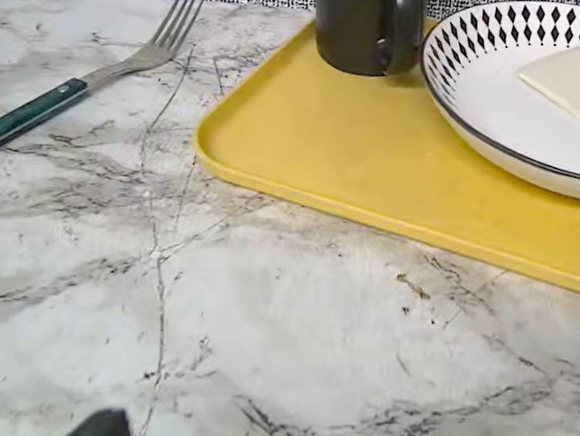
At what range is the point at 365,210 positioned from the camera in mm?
294

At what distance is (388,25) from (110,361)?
0.779 ft

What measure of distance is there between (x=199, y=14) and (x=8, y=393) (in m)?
0.301

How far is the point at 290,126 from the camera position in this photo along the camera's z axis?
36.5cm

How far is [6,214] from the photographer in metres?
0.326

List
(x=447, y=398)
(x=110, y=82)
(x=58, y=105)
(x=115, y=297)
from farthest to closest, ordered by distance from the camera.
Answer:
1. (x=110, y=82)
2. (x=58, y=105)
3. (x=115, y=297)
4. (x=447, y=398)

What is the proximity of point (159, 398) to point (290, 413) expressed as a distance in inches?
1.91

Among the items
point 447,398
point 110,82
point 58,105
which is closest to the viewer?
point 447,398

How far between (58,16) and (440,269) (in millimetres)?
354

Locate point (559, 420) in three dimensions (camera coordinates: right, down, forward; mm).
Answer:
(103, 72, 224)

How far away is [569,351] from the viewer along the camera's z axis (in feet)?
0.797

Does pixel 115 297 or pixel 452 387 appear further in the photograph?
pixel 115 297

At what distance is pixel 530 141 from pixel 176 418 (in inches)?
9.19

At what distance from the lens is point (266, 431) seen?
0.234m

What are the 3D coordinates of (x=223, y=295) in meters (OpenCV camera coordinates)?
(-0.025, 0.029, 0.279)

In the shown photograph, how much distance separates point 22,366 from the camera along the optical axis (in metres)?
0.262

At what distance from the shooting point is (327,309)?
269mm

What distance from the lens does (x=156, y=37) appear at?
0.450 metres

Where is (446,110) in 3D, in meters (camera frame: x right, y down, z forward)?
(0.085, -0.054, 0.310)

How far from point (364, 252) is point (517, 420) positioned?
0.327 ft

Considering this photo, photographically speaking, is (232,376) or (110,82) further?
(110,82)

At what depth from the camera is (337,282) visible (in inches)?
11.01
